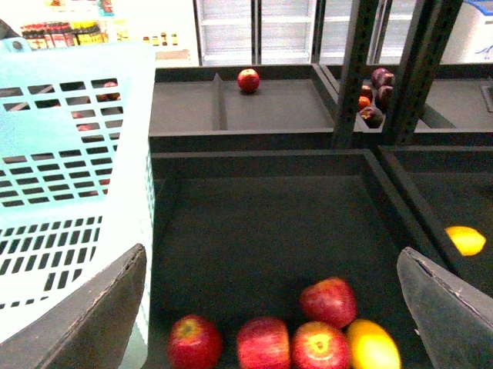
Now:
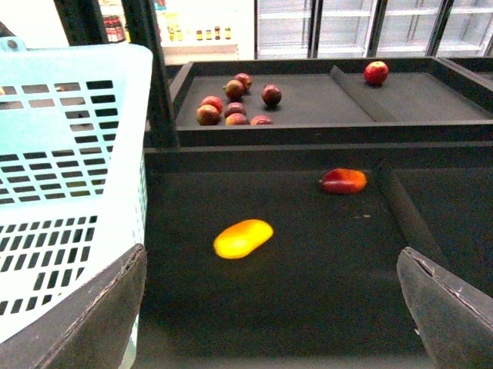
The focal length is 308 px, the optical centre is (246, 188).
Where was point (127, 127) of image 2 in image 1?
[132, 125]
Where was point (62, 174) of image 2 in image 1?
[70, 174]
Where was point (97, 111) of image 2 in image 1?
[103, 110]
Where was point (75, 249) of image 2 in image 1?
[84, 249]
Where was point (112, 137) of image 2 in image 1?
[117, 136]
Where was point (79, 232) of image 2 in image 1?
[88, 232]
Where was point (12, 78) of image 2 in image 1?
[18, 78]
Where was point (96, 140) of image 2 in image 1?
[103, 139]
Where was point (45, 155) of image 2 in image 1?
[52, 156]
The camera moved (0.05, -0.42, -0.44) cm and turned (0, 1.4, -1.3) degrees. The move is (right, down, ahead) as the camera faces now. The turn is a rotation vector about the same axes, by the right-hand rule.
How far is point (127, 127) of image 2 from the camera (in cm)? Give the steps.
Same point in image 1: (132, 125)
Lens distortion: small
Corrected for the turn = (132, 125) rotated by (0, -1.4, 1.3) degrees = (125, 122)
Shift in y = 122 - 127 = -5 px, too small to triangulate
Depth by eye ≈ 22.0 cm
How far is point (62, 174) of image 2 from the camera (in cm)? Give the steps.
Same point in image 1: (70, 174)
Lens distortion: small
Corrected for the turn = (70, 174) rotated by (0, -1.4, 1.3) degrees = (60, 170)
Shift in y = 170 - 174 = -4 px, too small to triangulate
Depth by eye ≈ 36.9 cm
